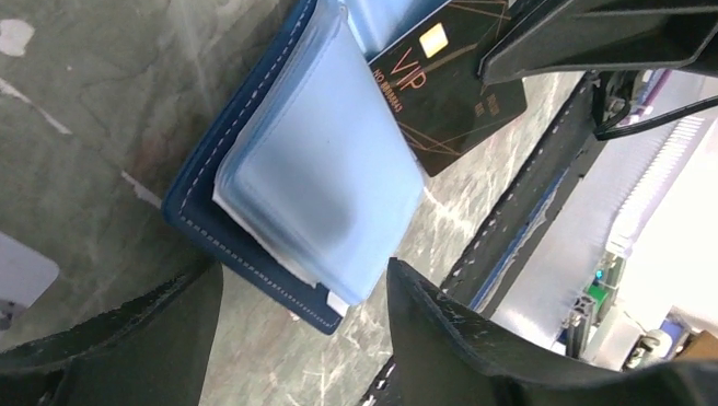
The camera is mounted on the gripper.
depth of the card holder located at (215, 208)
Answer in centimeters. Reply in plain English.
Along the camera's viewing axis, the card holder located at (215, 208) is 11.6 centimeters out.
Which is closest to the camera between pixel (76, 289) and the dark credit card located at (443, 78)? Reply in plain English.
Between pixel (76, 289) and the dark credit card located at (443, 78), the one that comes first in depth is pixel (76, 289).
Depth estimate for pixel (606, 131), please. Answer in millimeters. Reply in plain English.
Pixel (606, 131) has a depth from the camera of 389 millimeters.
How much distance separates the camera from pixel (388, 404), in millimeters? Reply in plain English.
Pixel (388, 404) has a depth from the camera of 318 millimeters.
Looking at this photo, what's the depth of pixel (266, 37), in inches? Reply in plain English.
Pixel (266, 37) is at a depth of 5.1 inches.
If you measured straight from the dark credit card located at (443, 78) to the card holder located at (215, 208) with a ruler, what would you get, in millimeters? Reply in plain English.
The distance from the dark credit card located at (443, 78) to the card holder located at (215, 208) is 104 millimeters.
